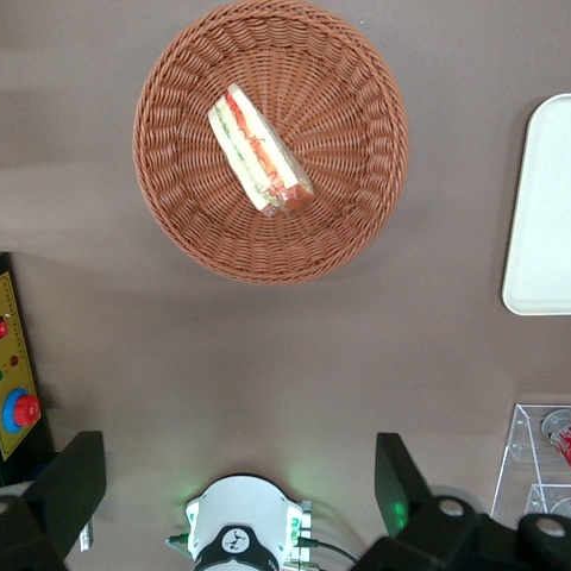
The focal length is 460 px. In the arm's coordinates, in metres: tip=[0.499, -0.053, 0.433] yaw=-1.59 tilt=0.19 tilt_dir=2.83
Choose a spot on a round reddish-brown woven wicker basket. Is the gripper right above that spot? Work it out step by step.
Round reddish-brown woven wicker basket: pixel (311, 71)
Spot straight below the gripper: (284, 214)
Error right in the image ≈ 0.030 m
Error up in the image ≈ 0.157 m
Image right, in the arm's axes = (cos(yaw), sin(yaw)) = (cos(-1.59), sin(-1.59)) = (-0.019, -1.000)
Image up, in the arm's axes = (-sin(yaw), cos(yaw)) = (1.000, -0.019)
Move = error right × image right + error up × image up = 0.030 × (-0.019, -1.000) + 0.157 × (1.000, -0.019) = (0.156, -0.033) m
Target = tip + move = (0.499, -0.053) + (0.156, -0.033) = (0.655, -0.086) m
Distance to move = √(0.156² + (-0.033)²) = 0.159 m
Lined up (within 0.02 m)? 0.159 ≥ 0.02, so no
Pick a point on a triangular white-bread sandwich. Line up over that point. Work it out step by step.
Triangular white-bread sandwich: pixel (276, 183)
Spot straight below the gripper: (284, 214)
Error right in the image ≈ -0.003 m
Error up in the image ≈ 0.051 m
Image right, in the arm's axes = (cos(yaw), sin(yaw)) = (cos(-1.59), sin(-1.59)) = (-0.019, -1.000)
Image up, in the arm's axes = (-sin(yaw), cos(yaw)) = (1.000, -0.019)
Move = error right × image right + error up × image up = -0.003 × (-0.019, -1.000) + 0.051 × (1.000, -0.019) = (0.051, 0.002) m
Target = tip + move = (0.499, -0.053) + (0.051, 0.002) = (0.550, -0.051) m
Distance to move = √(0.051² + 0.002²) = 0.051 m
Lined up before the move (within 0.02 m)? 0.051 ≥ 0.02, so no
